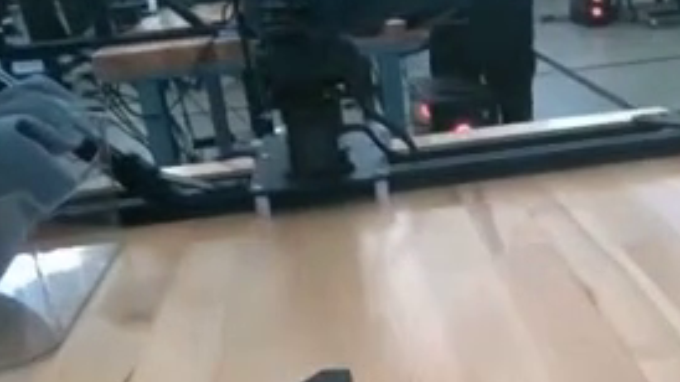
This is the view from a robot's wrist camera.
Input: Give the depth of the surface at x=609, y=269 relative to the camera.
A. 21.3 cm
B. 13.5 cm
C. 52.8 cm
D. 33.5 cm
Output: C
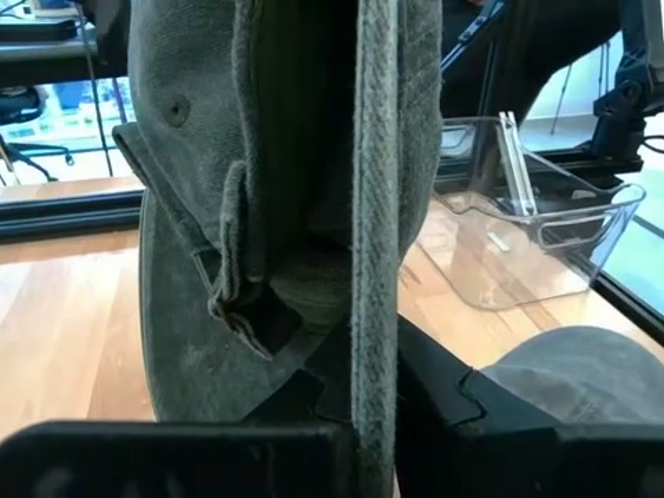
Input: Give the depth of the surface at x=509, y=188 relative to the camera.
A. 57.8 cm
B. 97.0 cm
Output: A
